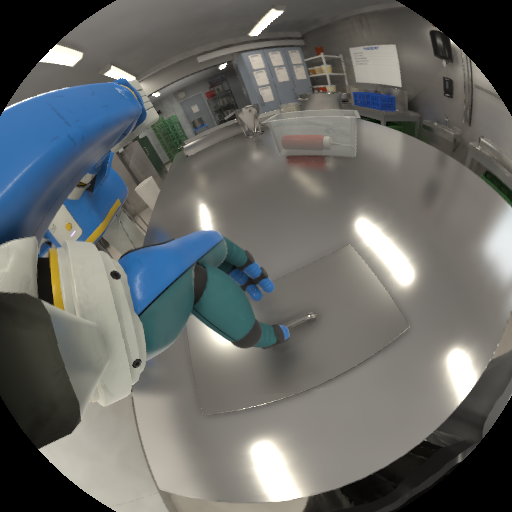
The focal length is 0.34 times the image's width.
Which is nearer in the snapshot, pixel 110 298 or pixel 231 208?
pixel 110 298

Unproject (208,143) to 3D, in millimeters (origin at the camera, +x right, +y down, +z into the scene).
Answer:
(-339, -804, 1047)

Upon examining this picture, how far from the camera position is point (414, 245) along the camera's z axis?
0.767 ft

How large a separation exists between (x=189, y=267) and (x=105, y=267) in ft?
0.129

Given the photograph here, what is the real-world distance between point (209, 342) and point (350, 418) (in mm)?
234

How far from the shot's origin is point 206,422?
168 mm

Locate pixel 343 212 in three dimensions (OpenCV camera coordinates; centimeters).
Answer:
(18.5, -9.2, 33.2)

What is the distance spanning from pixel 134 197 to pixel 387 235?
4.060 meters

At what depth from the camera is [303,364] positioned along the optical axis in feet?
0.631

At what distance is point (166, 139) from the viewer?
4631 millimetres

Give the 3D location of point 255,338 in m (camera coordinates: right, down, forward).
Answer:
(0.000, 0.050, 0.098)

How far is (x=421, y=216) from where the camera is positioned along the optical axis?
0.852ft

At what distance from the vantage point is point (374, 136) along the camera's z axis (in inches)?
21.96

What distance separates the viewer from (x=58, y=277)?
2.6 centimetres

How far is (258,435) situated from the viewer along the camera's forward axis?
14.5cm

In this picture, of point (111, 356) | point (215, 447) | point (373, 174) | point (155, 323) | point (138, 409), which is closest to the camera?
point (111, 356)

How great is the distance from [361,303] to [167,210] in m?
0.659

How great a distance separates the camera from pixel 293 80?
1.848 m

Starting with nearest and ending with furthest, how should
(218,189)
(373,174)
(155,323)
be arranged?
(155,323)
(373,174)
(218,189)

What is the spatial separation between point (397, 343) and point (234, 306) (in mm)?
238

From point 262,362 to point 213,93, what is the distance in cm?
688.2

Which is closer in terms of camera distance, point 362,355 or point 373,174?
point 362,355

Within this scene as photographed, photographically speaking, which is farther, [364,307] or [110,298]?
[364,307]
